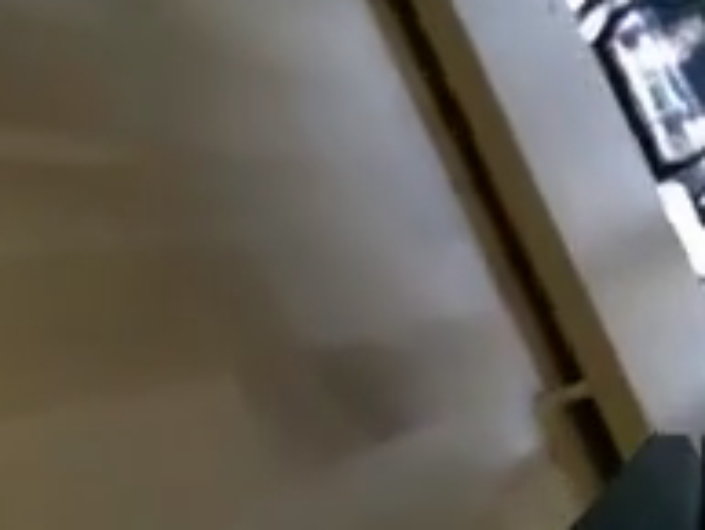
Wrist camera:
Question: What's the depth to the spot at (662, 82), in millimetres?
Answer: 3207 mm

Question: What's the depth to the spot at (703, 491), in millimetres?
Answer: 87 mm

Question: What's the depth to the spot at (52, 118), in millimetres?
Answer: 432 mm

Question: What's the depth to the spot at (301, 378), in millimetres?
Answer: 490 mm

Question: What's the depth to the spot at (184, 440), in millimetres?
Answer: 408 mm

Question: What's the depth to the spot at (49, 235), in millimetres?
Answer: 401 mm

